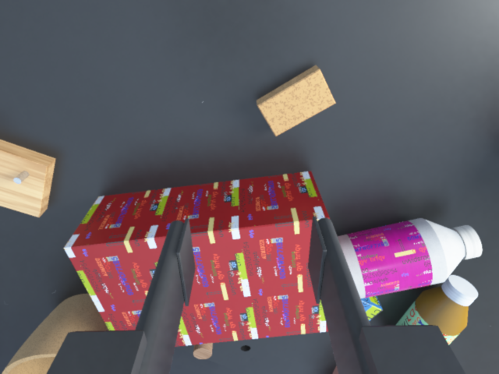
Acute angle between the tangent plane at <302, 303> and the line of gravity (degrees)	90 deg
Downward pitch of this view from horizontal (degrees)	59 deg
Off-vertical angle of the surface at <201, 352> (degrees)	89 deg
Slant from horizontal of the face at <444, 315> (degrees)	46 deg
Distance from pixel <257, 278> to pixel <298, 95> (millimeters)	147 millimeters
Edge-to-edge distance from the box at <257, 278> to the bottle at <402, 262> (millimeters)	15 millimeters
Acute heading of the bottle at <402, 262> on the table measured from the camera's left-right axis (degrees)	15 deg
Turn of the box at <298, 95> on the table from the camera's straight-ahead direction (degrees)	62 deg
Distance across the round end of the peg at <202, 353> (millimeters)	22 millimeters
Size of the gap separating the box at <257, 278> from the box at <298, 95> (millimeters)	43 millimeters
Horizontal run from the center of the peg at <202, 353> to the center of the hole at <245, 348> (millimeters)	53 millimeters
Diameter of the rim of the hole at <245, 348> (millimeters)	13 millimeters
